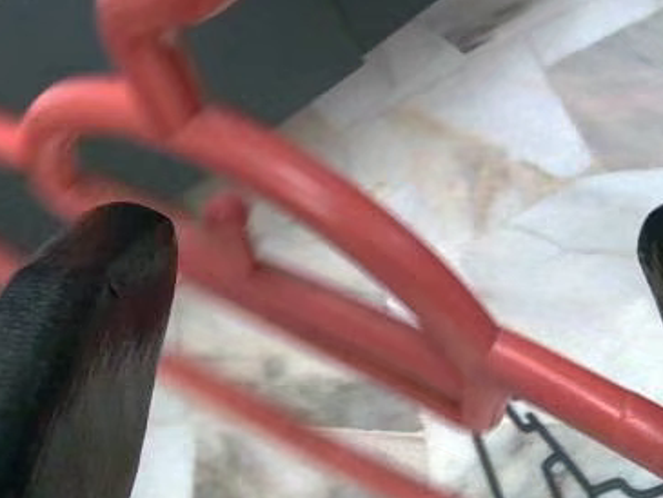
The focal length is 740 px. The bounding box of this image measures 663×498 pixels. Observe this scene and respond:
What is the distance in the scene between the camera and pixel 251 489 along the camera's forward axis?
890 mm

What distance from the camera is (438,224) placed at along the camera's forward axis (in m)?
0.95

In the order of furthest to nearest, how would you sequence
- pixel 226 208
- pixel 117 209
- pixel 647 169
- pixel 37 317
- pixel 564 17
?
pixel 564 17
pixel 647 169
pixel 226 208
pixel 117 209
pixel 37 317

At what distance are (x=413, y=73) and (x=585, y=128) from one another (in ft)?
0.93

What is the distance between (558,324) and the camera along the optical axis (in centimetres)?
83.0

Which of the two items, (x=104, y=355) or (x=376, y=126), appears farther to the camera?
(x=376, y=126)

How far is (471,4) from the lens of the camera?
1.10 metres

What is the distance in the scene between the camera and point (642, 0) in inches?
38.49

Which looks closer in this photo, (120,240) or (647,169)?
(120,240)

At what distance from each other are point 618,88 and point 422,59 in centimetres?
29.9

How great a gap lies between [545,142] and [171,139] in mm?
895

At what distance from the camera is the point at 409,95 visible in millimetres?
1072

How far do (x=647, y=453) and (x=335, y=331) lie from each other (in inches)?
2.20

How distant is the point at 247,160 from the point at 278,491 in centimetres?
82.3

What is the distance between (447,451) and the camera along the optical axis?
2.674ft

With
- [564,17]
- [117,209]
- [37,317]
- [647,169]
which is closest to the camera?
[37,317]

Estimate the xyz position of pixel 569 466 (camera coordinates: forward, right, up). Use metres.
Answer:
(0.757, 0.243, -0.219)

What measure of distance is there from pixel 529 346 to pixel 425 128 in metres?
0.94

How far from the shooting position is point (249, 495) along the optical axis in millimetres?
889

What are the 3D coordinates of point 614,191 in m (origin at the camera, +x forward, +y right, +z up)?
(0.872, 0.345, 0.070)

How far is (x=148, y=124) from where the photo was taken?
0.364 ft

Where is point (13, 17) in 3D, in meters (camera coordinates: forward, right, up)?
(0.646, -0.281, 0.206)

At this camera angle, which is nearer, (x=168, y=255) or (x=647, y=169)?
(x=168, y=255)
